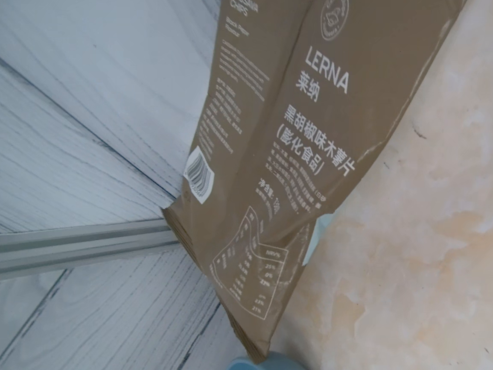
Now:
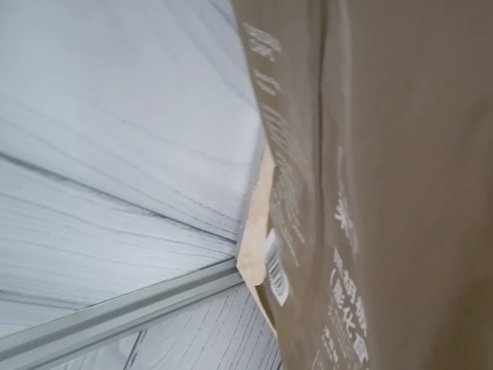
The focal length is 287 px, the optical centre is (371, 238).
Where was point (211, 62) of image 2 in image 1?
[178, 17]
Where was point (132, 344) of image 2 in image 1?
[55, 279]
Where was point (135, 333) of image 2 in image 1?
[59, 269]
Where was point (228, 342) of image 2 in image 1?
[160, 289]
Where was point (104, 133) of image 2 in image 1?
[76, 51]
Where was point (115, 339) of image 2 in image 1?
[36, 271]
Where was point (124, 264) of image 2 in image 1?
[62, 193]
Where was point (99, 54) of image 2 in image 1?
out of view
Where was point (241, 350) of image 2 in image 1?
[172, 297]
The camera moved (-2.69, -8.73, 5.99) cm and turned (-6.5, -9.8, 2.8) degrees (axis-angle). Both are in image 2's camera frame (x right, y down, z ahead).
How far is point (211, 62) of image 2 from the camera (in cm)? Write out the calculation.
In image 1: (178, 17)
Lens distortion: small, but non-square pixels can throw off triangulation
Depth ≈ 18.1 cm
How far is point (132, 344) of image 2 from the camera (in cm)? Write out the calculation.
In image 1: (55, 279)
Lens distortion: small, but non-square pixels can throw off triangulation
Depth ≈ 30.2 cm
